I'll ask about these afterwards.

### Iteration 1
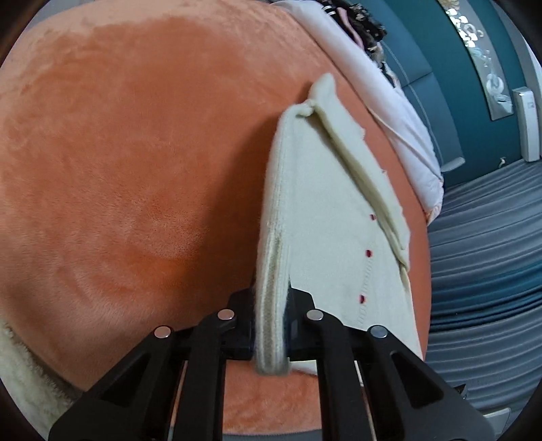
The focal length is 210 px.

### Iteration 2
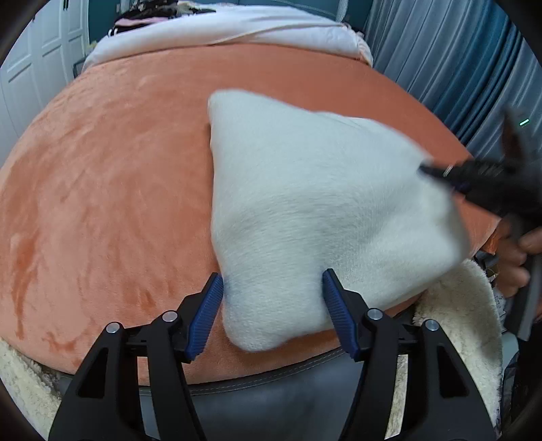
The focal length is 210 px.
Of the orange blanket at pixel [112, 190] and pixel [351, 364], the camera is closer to pixel [351, 364].
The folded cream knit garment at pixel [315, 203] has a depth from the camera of 11.9 centimetres.
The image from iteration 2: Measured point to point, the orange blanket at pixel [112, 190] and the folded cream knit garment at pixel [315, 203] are 21.9 centimetres apart.
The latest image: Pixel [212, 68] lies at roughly 42.9 centimetres from the camera.
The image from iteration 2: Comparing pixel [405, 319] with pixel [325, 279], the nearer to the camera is pixel [325, 279].
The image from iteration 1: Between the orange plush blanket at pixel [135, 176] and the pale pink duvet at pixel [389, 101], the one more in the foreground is the orange plush blanket.
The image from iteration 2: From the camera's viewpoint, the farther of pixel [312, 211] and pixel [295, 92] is pixel [295, 92].
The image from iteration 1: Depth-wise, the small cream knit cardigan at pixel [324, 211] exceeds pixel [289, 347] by 17.7 centimetres.
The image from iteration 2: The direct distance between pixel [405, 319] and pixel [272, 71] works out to 62.1 centimetres.
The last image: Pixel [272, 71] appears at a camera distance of 46.9 centimetres.
